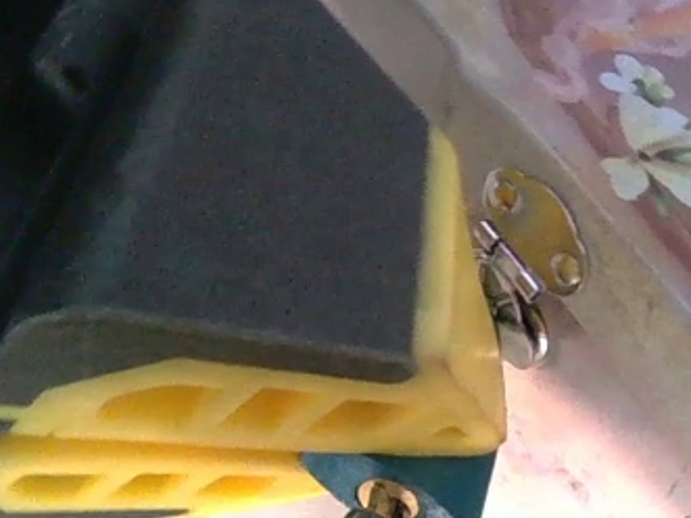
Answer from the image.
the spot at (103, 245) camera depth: 6 centimeters
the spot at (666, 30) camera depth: 16 centimeters
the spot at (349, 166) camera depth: 8 centimeters
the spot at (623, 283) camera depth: 12 centimeters
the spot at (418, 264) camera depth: 8 centimeters
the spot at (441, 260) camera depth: 8 centimeters
